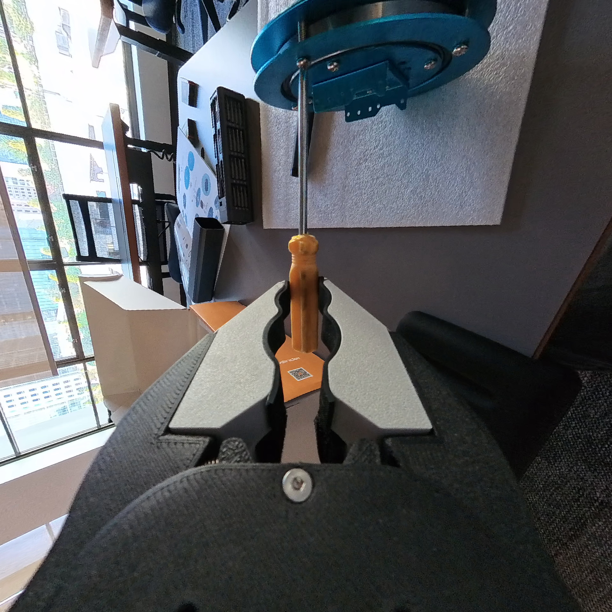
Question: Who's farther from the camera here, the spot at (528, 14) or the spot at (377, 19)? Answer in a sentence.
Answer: Between the spot at (528, 14) and the spot at (377, 19), the more distant from the lens is the spot at (528, 14).

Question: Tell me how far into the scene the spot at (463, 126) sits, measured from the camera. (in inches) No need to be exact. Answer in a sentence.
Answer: The spot at (463, 126) is at a depth of 6 in.

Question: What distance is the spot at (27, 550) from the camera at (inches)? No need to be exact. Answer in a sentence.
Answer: Looking through the camera, the spot at (27, 550) is about 137 in away.

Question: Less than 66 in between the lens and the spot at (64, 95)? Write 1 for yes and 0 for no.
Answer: 0

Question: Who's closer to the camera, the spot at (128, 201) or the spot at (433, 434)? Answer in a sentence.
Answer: Depth-wise, of the spot at (128, 201) and the spot at (433, 434), the nearer is the spot at (433, 434).

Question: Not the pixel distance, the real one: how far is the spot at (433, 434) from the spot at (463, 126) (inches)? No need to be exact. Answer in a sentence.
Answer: Measured in 3D, the distance from the spot at (433, 434) to the spot at (463, 126) is 7 in.

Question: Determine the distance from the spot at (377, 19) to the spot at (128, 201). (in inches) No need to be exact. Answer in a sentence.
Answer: The direct distance between the spot at (377, 19) and the spot at (128, 201) works out to 55 in.

